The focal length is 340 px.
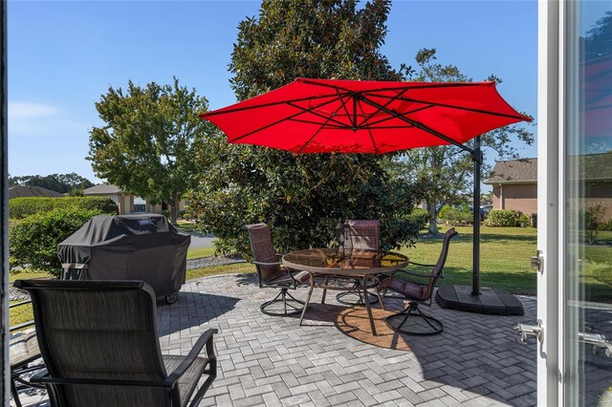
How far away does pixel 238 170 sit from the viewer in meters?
8.00

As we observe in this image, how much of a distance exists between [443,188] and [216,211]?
14374 mm

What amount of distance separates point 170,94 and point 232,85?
18.8 metres

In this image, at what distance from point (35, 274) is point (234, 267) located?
488 centimetres

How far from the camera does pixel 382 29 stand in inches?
319

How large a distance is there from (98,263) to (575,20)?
5.43 metres

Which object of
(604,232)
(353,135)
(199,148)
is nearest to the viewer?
(604,232)

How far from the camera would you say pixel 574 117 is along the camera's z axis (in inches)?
54.1

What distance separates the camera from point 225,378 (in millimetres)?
3336

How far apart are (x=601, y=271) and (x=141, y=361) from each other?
2.23m

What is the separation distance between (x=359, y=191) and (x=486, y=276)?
4077mm

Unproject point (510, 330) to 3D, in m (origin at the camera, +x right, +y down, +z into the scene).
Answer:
(2.74, 1.70, 4.53)

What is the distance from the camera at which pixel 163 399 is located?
1971mm

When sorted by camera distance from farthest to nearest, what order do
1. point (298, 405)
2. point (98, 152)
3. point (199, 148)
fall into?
1. point (98, 152)
2. point (199, 148)
3. point (298, 405)

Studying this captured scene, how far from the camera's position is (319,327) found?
15.4ft

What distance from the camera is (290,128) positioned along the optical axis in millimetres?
5020

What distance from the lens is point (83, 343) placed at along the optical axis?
1.90 meters

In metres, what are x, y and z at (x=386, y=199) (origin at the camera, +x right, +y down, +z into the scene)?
(1.88, -0.10, 7.82)

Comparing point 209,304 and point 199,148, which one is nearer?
point 209,304

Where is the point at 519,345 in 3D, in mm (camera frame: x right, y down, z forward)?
(2570, 1708, 4055)

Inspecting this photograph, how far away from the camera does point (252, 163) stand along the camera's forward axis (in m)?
7.82

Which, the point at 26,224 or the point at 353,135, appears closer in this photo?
the point at 353,135

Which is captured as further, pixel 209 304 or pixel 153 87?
pixel 153 87
